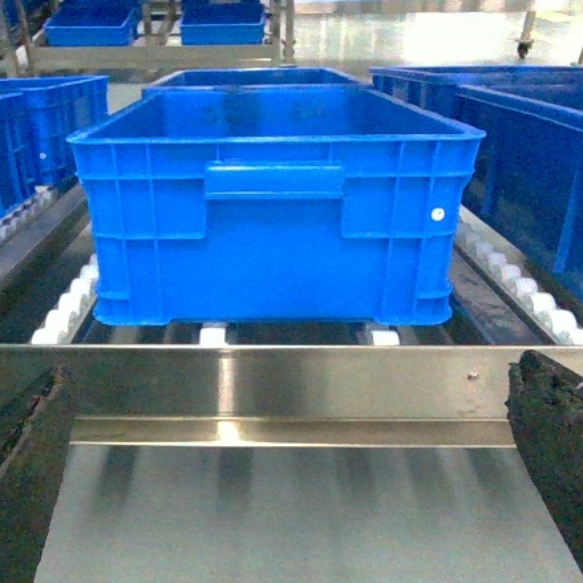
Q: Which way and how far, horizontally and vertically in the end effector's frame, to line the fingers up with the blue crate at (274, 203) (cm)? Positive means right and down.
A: [1.9, 8.7]
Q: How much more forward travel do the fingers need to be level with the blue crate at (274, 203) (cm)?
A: 31.0
